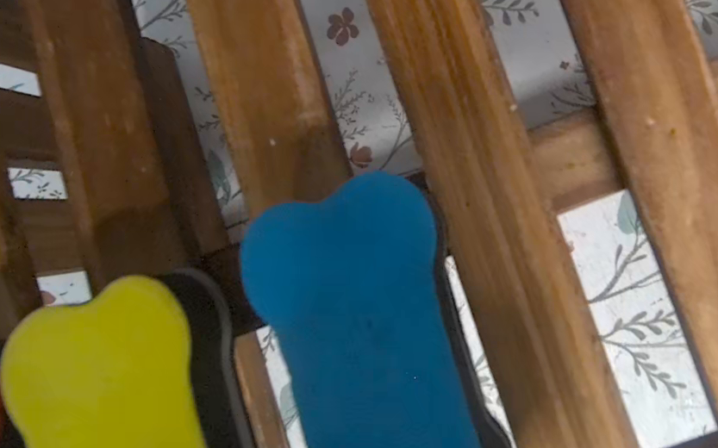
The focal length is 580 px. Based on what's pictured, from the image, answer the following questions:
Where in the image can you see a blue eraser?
[381,394]

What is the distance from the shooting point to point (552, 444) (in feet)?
0.379

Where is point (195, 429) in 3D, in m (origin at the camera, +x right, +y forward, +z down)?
(-0.029, 0.119, 0.035)

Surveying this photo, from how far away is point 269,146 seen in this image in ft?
0.429

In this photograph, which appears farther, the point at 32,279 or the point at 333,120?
the point at 32,279

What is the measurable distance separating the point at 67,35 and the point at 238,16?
4.1cm

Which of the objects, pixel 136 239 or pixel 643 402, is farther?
pixel 643 402

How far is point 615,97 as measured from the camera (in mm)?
108

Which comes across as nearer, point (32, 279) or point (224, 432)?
point (224, 432)

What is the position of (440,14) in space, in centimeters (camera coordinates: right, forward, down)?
(1.8, 11.9, -4.2)

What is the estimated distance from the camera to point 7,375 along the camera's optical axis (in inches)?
5.04

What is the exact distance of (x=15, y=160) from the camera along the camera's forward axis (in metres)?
0.163

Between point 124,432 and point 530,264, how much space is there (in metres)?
0.083

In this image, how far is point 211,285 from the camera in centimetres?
13.2

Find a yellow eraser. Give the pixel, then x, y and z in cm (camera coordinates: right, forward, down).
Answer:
[111, 441], at (-4.5, 12.3, 3.8)

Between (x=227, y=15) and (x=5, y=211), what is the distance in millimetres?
68

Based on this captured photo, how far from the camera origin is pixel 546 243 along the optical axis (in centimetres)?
11.3

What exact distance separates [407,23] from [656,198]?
61 millimetres

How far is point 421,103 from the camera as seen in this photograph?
0.119 m
